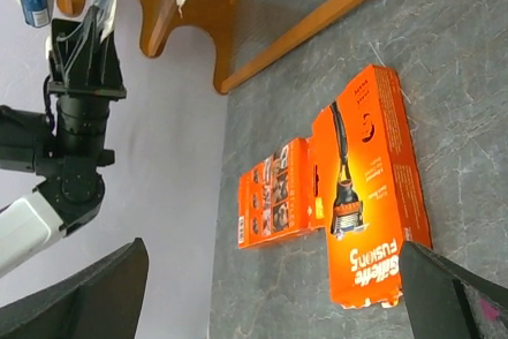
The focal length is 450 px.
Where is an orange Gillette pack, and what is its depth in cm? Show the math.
Position in the image: (369, 202)
Endpoints: (348, 86), (387, 305)
Apparent size = sqrt((387 - 348)^2 + (305 - 86)^2) = 222 px
Physical size ≈ 18.5 cm
Depth = focal length * physical size / apparent size = 450 * 18.5 / 222 = 37.5 cm
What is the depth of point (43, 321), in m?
0.084
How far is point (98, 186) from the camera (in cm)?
52.1
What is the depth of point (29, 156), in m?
0.510
